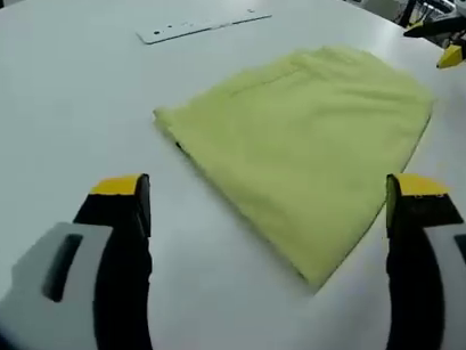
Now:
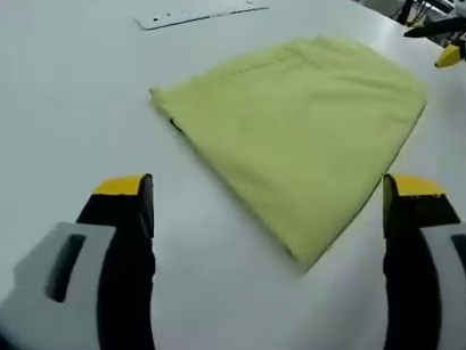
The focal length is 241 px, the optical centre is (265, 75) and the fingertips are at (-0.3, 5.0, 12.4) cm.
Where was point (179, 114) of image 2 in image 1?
[184, 136]
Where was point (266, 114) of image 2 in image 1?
[272, 133]
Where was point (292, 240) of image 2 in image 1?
[302, 262]
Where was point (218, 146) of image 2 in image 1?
[224, 167]
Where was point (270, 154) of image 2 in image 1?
[277, 175]
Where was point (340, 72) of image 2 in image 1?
[345, 84]
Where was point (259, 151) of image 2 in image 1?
[266, 172]
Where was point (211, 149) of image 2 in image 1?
[217, 172]
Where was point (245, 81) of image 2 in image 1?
[250, 98]
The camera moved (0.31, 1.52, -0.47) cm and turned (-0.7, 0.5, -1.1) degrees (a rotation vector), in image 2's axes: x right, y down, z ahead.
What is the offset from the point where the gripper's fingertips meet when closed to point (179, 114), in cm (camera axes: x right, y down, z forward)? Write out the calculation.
Match in image 1: (184, 136)
Lens distortion: too large to triangulate
Depth by eye ≈ 21.0 cm
Right of the camera ≈ -7.9 cm
Down from the camera ≈ 3.6 cm
Offset = (right, down, depth) - fingertips = (-7.9, 3.6, 21.0) - (-0.3, 5.0, 12.4) = (-7.6, -1.4, 8.6) cm
Would the fingertips close on that exact spot? no
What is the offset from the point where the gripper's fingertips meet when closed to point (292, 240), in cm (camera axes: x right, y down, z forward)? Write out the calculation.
Match in image 1: (302, 262)
Lens distortion: too large to triangulate
Depth by eye ≈ 13.4 cm
Right of the camera ≈ 1.9 cm
Down from the camera ≈ 11.1 cm
Offset = (right, down, depth) - fingertips = (1.9, 11.1, 13.4) - (-0.3, 5.0, 12.4) = (2.2, 6.1, 1.0) cm
Would the fingertips close on that exact spot? no
